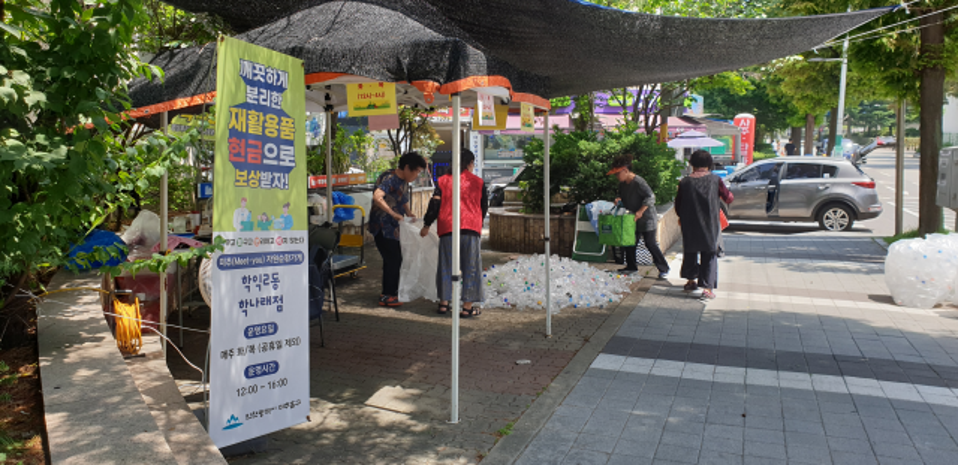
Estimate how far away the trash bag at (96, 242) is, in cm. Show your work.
Opposite edges: (68, 254), (126, 254)
True size: about 40.8 cm
Size in the image = 126 - 68 = 58 px
Focal length: about 680 px
Depth = focal length * true size / size in the image = 680 * 40.8 / 58 = 478.3 cm
